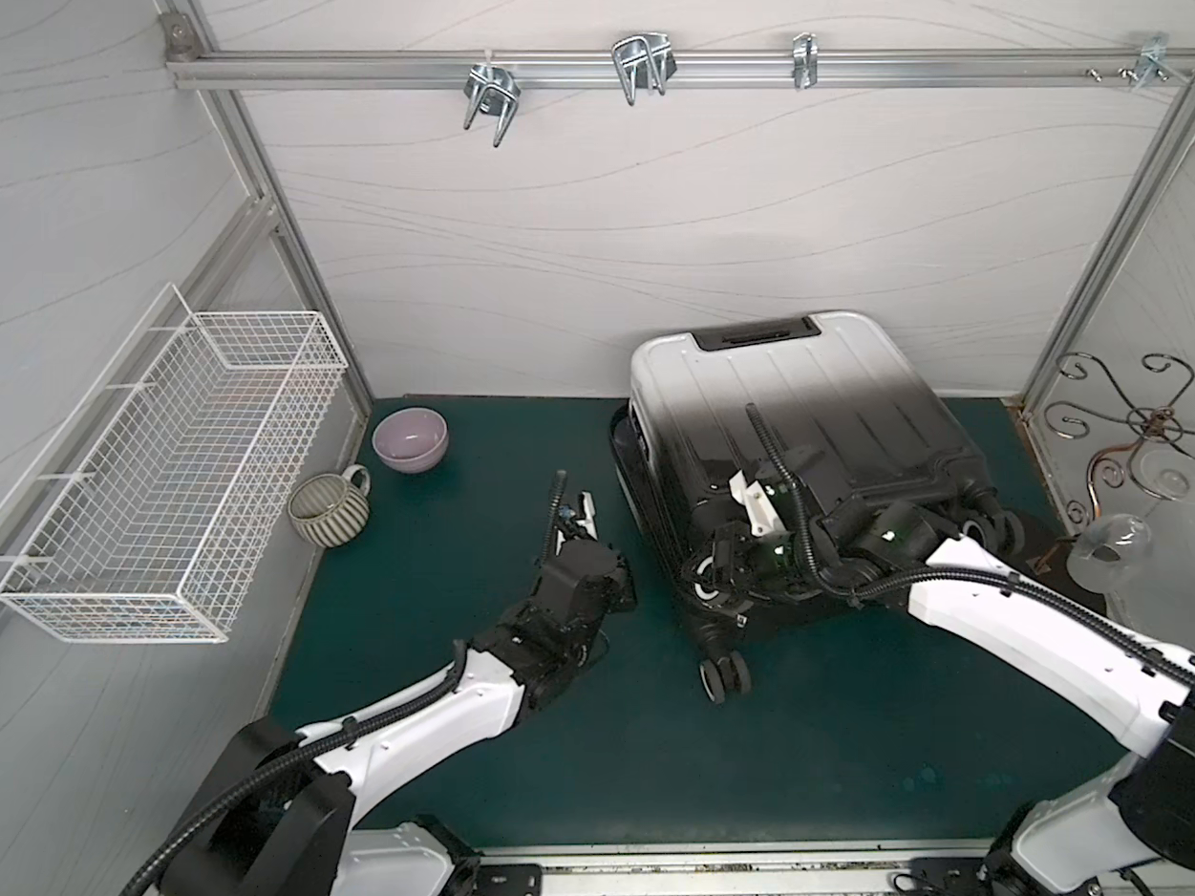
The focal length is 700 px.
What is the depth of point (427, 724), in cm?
51.2
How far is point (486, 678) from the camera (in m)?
0.574
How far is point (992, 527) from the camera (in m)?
0.823
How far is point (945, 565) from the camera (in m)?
0.532
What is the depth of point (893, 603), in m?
0.553
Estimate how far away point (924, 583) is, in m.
0.528
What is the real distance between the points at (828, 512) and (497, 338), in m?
0.754
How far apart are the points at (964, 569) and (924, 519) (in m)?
0.054
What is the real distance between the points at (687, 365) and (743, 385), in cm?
8.9
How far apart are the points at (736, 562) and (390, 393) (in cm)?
84.0
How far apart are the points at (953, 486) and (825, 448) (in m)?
0.156
